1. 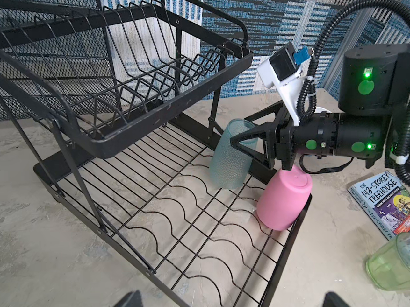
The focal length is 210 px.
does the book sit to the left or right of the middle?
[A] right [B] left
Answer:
A
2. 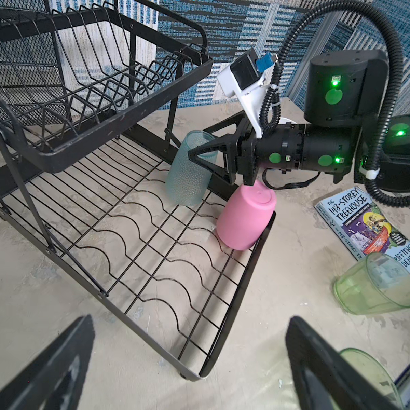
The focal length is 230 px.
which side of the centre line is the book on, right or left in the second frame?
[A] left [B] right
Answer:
B
